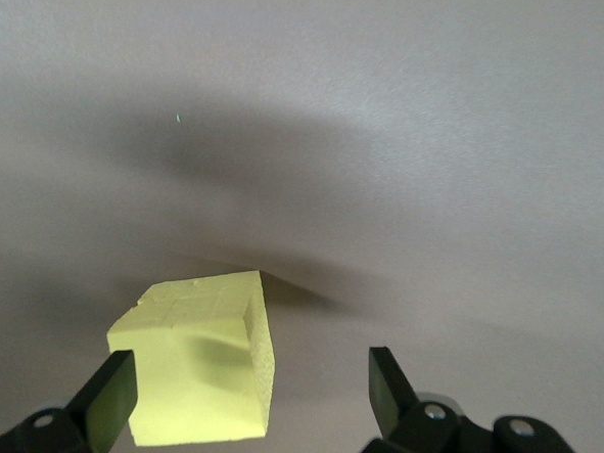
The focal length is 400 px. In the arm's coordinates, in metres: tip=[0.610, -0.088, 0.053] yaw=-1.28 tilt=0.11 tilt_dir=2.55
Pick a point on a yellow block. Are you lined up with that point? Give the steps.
Yellow block: pixel (196, 334)
Spot straight below the gripper: (255, 346)
Gap right in the image ≈ -0.023 m
Gap up in the image ≈ 0.007 m
Image right, in the arm's axes = (cos(yaw), sin(yaw)) = (cos(-1.28), sin(-1.28)) = (0.287, -0.958)
Image up, in the arm's axes = (-sin(yaw), cos(yaw)) = (0.958, 0.287)
Move = gap right · image right + gap up · image up = -0.023 · (0.287, -0.958) + 0.007 · (0.958, 0.287) = (0.000, 0.024) m
Target = tip + move = (0.610, -0.088) + (0.000, 0.024) = (0.610, -0.064) m
Distance to move = √(0.000² + 0.024²) = 0.024 m
Lined up (within 0.02 m)? 0.024 ≥ 0.02, so no
